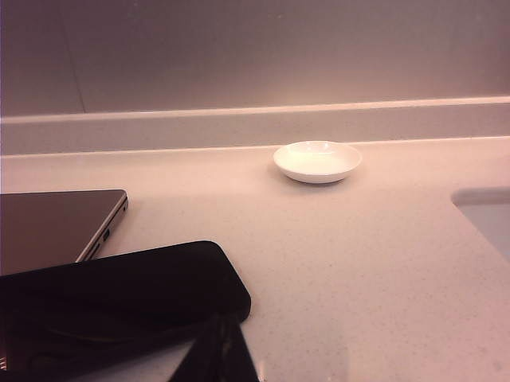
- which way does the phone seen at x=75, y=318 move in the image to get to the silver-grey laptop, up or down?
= up
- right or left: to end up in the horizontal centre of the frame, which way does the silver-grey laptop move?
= right
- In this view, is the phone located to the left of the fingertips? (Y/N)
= Y.
